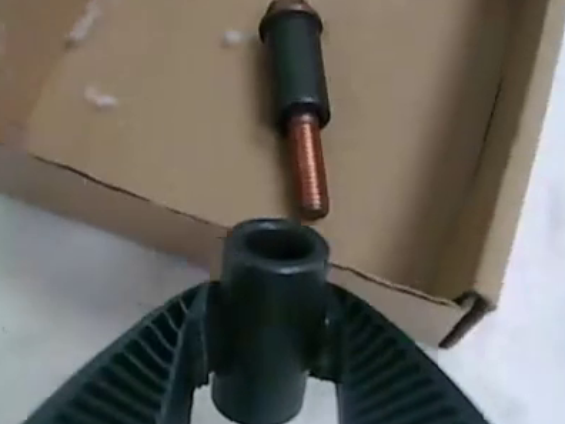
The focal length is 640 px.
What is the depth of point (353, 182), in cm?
20.3
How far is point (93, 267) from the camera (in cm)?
19.2
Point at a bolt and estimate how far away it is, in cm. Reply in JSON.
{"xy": [293, 24], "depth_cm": 21.2}
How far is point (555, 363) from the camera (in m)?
0.173
